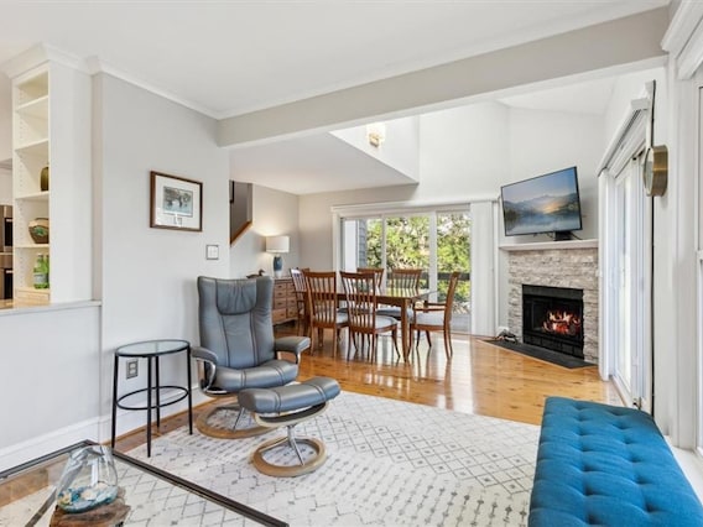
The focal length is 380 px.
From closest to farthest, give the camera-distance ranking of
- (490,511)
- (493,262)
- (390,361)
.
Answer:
(490,511)
(390,361)
(493,262)

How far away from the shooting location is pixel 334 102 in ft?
9.22

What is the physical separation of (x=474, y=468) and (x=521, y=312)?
3686 mm

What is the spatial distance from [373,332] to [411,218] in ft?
9.31

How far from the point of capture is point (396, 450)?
7.73ft

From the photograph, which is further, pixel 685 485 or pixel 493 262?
pixel 493 262

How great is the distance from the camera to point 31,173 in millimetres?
2712

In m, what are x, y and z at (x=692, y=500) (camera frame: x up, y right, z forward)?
(-0.70, 1.01, 1.13)

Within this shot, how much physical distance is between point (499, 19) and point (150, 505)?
9.42 ft

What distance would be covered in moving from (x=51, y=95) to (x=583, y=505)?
3.33 m

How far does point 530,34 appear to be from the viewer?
6.99ft

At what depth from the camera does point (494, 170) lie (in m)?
5.75

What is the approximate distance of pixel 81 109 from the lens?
253cm

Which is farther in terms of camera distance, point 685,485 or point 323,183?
point 323,183

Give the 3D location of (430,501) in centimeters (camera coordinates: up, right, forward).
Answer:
(-115, 38, 185)

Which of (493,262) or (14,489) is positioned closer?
(14,489)

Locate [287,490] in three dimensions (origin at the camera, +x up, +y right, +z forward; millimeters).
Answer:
(-1147, -321, 1949)

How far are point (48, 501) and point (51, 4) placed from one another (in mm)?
2251

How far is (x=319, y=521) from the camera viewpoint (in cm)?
172

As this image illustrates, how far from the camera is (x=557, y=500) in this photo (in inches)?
44.5

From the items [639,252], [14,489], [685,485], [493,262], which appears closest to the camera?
[685,485]

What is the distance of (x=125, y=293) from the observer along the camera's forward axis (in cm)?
265

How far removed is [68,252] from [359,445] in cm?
222
